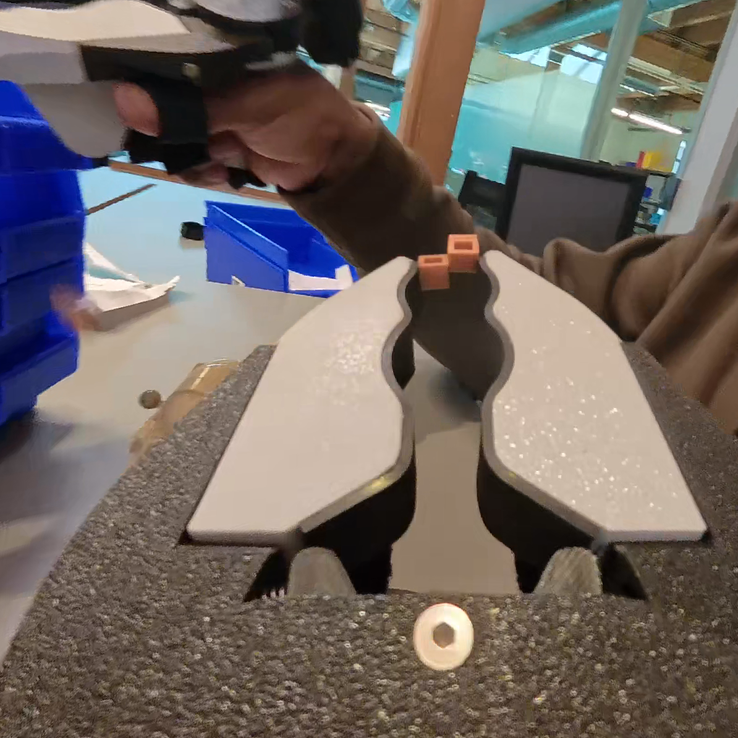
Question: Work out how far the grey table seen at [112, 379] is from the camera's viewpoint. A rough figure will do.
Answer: 40 centimeters.

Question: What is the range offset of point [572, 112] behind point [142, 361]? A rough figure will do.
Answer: That's about 275 centimeters.

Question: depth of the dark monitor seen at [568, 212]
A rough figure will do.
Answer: Around 83 centimeters.

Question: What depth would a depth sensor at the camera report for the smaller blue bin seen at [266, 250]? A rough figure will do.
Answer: Around 67 centimeters.

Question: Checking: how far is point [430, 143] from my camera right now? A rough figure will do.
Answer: Estimated at 161 centimeters.

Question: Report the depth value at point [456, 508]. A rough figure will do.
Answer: Estimated at 33 centimeters.

